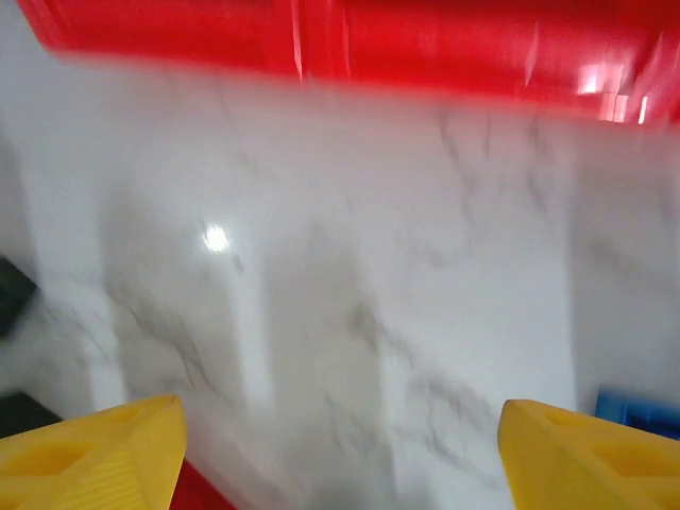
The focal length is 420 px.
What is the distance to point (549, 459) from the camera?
0.07 metres

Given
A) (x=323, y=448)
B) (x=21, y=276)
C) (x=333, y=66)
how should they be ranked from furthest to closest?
(x=21, y=276), (x=323, y=448), (x=333, y=66)

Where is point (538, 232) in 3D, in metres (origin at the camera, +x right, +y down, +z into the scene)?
(0.078, -0.010, 0.163)

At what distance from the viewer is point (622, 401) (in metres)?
0.14

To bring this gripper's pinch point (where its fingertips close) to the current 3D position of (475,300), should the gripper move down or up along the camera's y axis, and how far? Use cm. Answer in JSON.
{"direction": "up", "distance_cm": 1.9}

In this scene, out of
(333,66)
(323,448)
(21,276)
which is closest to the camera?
(333,66)

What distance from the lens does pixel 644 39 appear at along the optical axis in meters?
0.12

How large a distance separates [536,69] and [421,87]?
37mm

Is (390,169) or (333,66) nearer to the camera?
(333,66)

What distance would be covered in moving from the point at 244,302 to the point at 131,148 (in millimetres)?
95

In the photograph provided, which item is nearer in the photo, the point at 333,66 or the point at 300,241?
the point at 333,66

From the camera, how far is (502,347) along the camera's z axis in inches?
6.40

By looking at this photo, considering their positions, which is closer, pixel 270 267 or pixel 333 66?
pixel 333 66

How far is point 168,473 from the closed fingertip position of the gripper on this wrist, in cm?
3.8

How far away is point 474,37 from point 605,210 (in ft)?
0.27

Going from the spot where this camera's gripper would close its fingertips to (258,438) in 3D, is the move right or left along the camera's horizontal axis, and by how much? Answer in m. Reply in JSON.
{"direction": "left", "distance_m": 0.035}

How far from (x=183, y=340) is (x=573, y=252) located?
0.17m

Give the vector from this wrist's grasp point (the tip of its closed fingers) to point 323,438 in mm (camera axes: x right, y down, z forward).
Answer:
(-7, 38, 80)

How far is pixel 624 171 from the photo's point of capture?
159 mm

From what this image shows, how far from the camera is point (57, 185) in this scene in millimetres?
206

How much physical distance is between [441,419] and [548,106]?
12.1cm

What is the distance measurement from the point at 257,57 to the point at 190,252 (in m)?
0.09

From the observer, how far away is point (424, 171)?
173 millimetres

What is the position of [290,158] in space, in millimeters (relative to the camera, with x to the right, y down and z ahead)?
(-22, -44, 184)

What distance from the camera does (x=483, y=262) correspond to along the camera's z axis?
166mm

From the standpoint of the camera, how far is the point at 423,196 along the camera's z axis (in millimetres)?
172

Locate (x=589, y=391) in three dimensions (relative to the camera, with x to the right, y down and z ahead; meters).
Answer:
(0.094, 0.050, 0.156)
